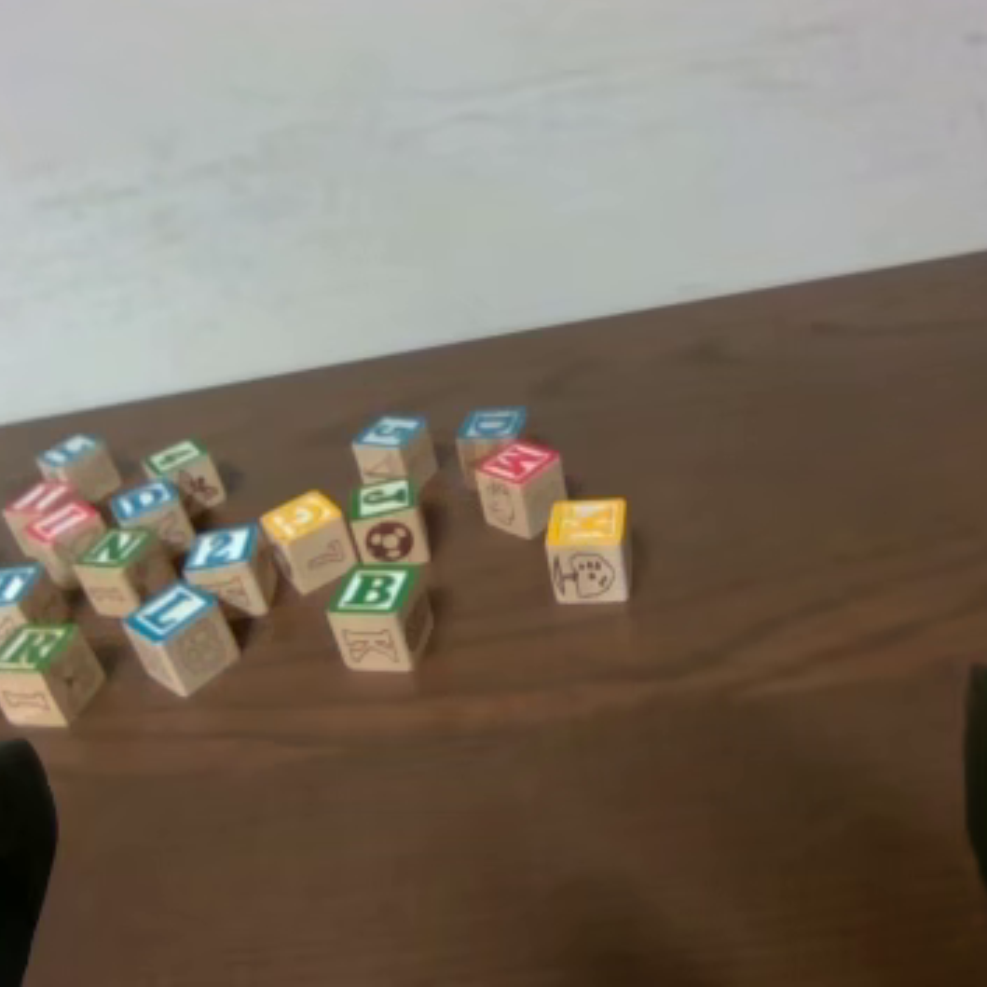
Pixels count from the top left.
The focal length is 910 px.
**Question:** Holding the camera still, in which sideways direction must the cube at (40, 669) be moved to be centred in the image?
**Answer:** right

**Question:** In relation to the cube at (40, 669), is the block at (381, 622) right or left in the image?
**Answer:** right

